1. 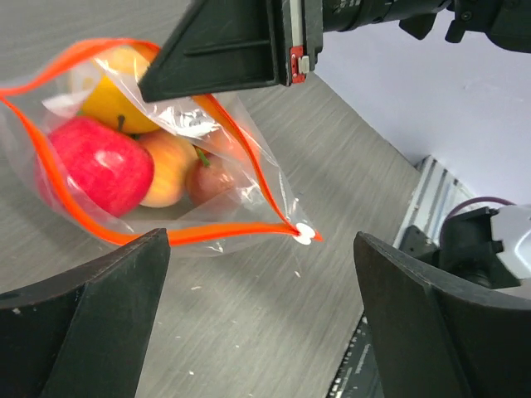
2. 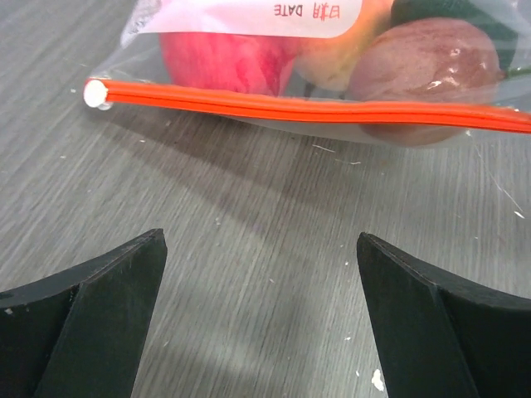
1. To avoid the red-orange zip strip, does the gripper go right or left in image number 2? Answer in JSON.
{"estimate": "right"}
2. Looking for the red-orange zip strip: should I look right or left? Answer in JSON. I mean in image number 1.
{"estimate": "left"}
